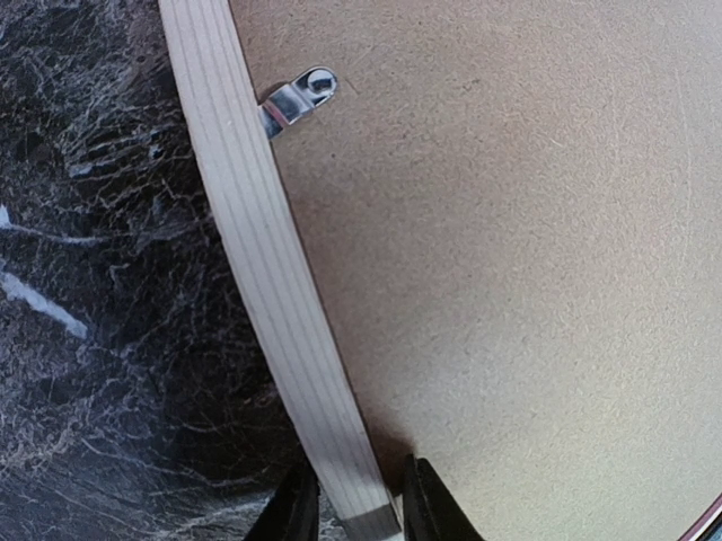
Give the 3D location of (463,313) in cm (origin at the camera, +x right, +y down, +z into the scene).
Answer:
(3.0, 1.1, 9.9)

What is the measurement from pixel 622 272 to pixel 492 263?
5.2cm

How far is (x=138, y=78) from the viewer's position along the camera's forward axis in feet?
0.257

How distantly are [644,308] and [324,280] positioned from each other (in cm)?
11.3

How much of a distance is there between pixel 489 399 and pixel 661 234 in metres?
0.088

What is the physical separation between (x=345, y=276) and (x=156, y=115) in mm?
62

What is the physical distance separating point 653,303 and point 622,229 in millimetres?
35

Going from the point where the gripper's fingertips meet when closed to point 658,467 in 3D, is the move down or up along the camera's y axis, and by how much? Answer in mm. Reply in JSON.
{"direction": "down", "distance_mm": 38}

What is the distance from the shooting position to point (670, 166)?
105mm

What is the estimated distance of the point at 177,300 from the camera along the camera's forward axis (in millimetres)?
88

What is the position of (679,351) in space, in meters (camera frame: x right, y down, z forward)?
(0.136, 0.033, 0.118)

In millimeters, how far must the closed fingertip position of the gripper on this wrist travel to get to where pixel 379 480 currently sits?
6

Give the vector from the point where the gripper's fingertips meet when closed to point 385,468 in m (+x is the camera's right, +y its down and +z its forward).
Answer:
(0.007, 0.003, 0.010)

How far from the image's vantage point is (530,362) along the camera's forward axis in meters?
0.104

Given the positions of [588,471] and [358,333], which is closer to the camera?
[358,333]

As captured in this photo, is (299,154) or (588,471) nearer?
(299,154)

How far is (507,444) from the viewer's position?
0.107m

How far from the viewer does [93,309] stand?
83 millimetres

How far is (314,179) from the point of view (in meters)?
0.089

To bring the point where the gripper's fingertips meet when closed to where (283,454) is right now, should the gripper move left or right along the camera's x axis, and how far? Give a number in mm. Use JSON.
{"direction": "left", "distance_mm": 21}

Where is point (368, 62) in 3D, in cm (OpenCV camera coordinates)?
(0.4, -5.2, 8.7)

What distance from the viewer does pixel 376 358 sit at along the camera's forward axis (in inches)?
3.82

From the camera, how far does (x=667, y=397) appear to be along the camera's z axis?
0.120 m
